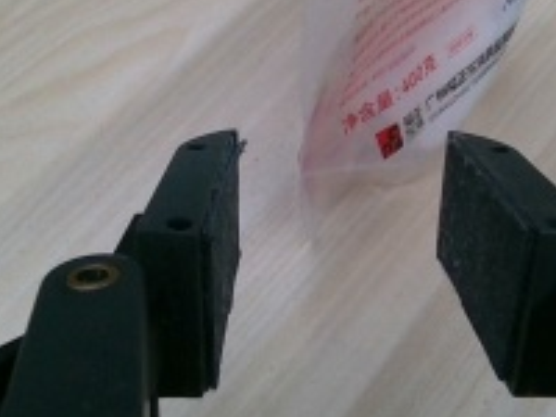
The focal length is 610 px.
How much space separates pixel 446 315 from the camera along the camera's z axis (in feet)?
0.57

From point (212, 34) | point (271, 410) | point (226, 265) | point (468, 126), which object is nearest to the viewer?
point (226, 265)

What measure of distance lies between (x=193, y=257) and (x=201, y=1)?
7.06 inches

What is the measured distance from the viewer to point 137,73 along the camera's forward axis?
0.22 meters

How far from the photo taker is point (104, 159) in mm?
199

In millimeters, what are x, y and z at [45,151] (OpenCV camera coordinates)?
(-76, -19, 201)

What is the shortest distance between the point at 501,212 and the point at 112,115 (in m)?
0.15

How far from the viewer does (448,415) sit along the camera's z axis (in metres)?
0.16

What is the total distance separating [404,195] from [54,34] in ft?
0.47

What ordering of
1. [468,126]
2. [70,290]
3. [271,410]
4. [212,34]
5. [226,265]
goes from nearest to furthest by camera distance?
[70,290]
[226,265]
[271,410]
[468,126]
[212,34]

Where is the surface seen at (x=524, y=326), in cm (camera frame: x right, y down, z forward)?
(3.4, 1.6, 8.2)

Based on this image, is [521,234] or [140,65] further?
[140,65]

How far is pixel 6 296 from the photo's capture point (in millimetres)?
177

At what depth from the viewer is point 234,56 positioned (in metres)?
0.22

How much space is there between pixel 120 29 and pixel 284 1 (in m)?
0.06

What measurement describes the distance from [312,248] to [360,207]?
21 mm

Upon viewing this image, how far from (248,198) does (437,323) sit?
6.9 cm

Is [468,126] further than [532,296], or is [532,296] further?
[468,126]

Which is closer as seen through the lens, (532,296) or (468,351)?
(532,296)

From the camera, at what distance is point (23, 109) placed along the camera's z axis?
0.687ft

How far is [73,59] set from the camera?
0.722 feet

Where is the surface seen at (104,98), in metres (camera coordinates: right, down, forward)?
(-0.060, -0.039, 0.212)

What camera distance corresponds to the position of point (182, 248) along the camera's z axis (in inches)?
3.12
